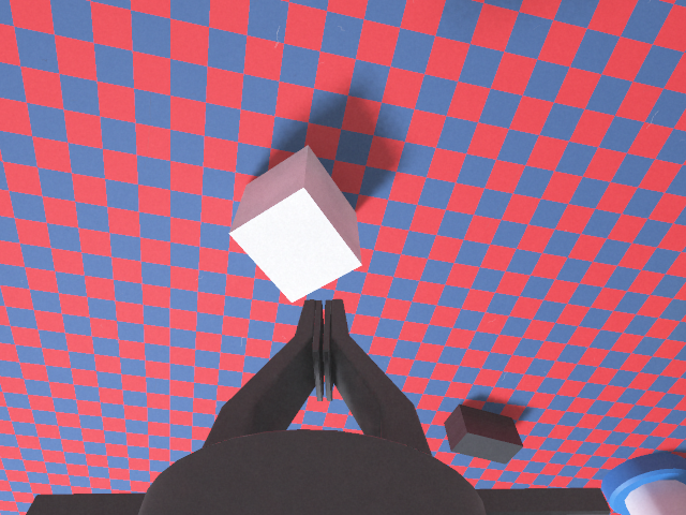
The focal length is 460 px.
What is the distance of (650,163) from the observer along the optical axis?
0.954 ft

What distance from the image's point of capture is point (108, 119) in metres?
0.27

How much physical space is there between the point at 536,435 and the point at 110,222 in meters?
0.42

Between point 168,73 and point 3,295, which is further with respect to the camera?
point 3,295

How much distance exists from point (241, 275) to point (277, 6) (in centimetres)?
17.4

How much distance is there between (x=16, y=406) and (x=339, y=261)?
0.34 metres

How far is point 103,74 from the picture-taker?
9.93 inches

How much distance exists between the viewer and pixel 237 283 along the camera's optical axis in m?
0.33

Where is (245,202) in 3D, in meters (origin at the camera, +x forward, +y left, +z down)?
(0.264, 0.056, -0.032)

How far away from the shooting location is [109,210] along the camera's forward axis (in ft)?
0.98

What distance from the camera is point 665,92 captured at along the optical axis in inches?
10.50

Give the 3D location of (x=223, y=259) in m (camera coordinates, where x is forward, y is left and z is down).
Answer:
(0.321, 0.084, 0.001)

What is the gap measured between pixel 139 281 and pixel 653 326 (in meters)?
0.40

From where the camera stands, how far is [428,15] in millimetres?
241

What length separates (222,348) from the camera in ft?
1.21

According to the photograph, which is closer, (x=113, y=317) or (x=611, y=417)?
(x=113, y=317)
